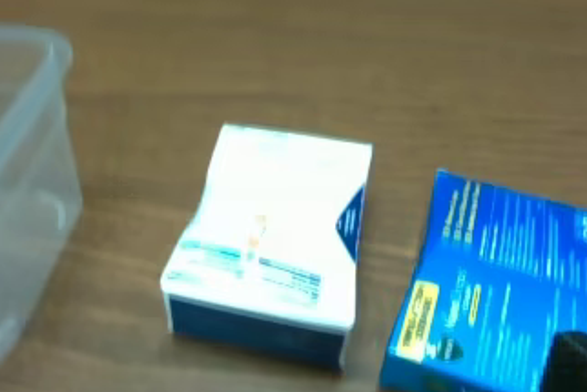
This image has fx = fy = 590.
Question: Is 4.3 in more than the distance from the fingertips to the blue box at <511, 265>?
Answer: No.

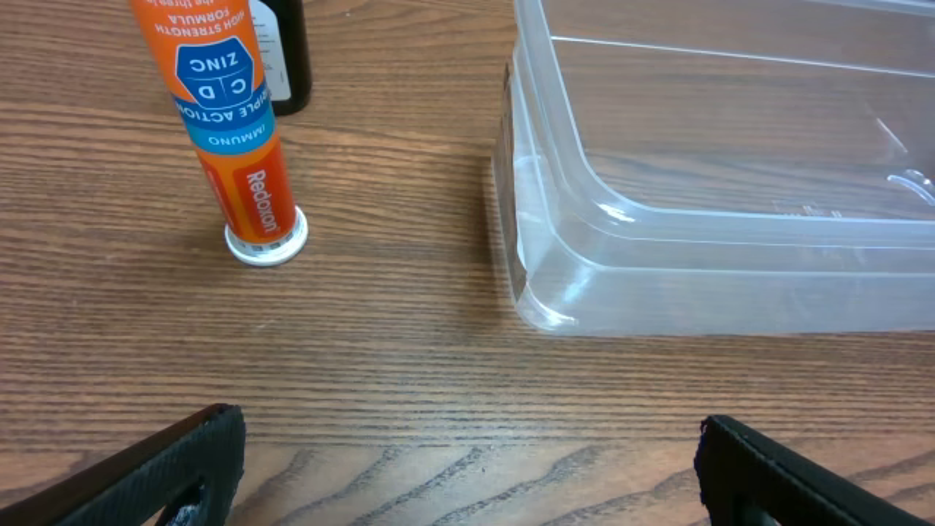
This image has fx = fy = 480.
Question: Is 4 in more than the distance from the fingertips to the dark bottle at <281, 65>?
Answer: No.

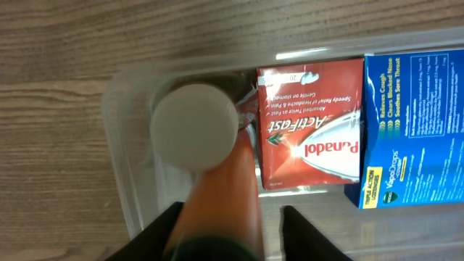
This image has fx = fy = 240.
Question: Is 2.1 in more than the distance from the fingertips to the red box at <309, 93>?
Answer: No.

